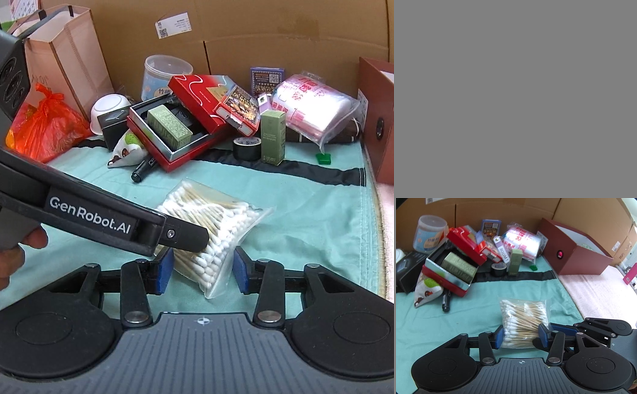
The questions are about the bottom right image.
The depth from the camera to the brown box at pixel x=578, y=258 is 261 mm.
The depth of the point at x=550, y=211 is 301 mm.
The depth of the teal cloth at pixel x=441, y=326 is 151 mm.
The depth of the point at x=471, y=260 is 208 mm.
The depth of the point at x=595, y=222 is 351 mm.
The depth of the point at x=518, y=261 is 236 mm.
